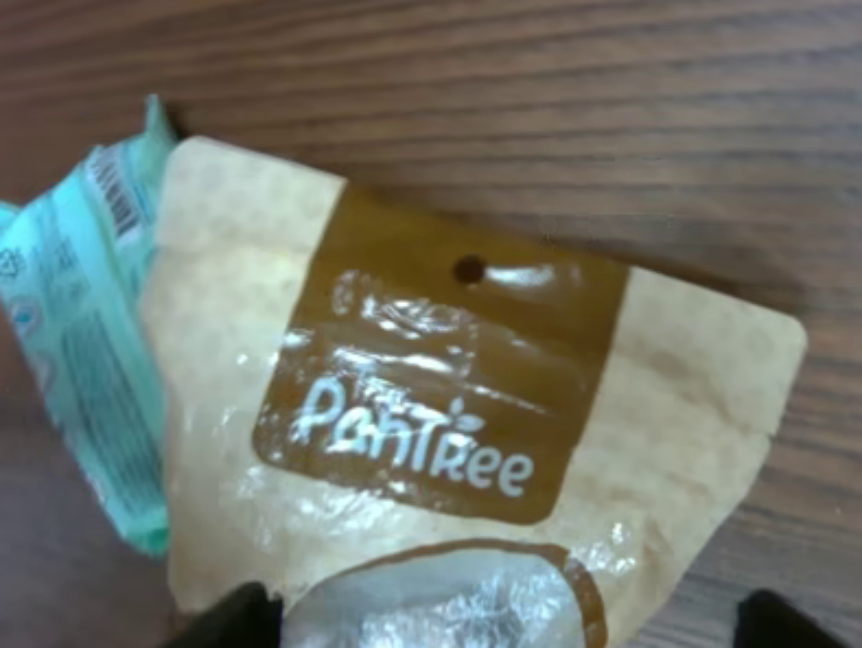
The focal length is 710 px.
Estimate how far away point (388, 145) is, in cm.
19.8
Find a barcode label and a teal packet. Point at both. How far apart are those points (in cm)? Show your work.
Barcode label: pixel (103, 167), depth ≈ 20.5 cm
Teal packet: pixel (68, 246), depth ≈ 21.0 cm
Gap in the image plane ≈ 2.6 cm
Depth gap = 21.0 − 20.5 = 0.5 cm
Distance = √(gap in the image plane² + depth gap²) = √(2.6² + 0.5²) = 2.6 cm
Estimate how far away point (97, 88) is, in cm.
22.6
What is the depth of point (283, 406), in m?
0.157
